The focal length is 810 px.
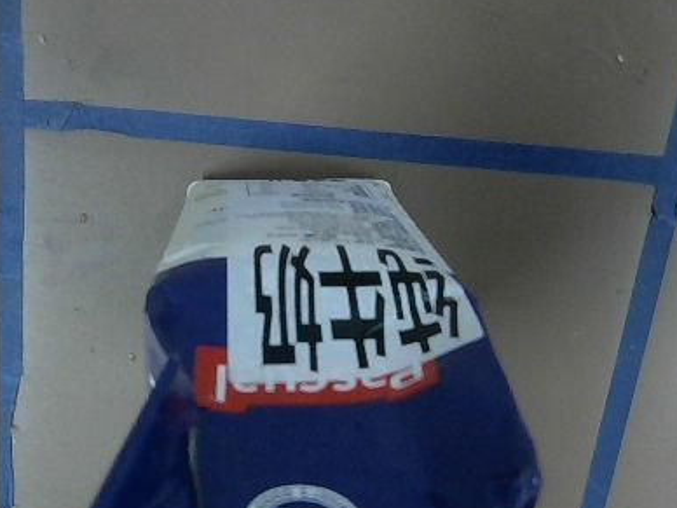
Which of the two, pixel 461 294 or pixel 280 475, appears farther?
pixel 461 294

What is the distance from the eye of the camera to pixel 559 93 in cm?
29.0

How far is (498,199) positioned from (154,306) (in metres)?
0.163

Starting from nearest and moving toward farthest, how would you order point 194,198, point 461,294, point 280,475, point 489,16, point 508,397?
point 280,475 < point 508,397 < point 461,294 < point 194,198 < point 489,16

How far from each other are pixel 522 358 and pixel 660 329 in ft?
0.170

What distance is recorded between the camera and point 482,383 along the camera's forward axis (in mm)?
154

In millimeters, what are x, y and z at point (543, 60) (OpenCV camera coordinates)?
(70, -66, 287)

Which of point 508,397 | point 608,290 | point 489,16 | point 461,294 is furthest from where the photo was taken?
point 608,290

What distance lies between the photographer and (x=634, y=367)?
32.0 centimetres

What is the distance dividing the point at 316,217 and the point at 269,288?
4.9cm

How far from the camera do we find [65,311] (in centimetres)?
30.3

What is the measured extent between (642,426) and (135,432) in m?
0.246

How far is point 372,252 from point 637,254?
15.2 cm

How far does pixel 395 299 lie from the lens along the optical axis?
0.176 m

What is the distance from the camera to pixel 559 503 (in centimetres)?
33.5

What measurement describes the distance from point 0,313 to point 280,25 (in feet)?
0.494

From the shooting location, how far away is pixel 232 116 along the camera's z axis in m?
0.286

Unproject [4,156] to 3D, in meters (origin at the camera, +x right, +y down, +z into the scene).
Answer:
(-0.121, -0.035, 0.286)

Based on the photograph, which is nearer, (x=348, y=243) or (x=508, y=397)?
(x=508, y=397)

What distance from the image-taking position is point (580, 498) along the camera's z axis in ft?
1.098

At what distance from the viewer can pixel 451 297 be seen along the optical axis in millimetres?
178

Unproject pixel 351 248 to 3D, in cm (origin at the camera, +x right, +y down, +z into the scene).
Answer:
(0.3, -0.1, 19.3)
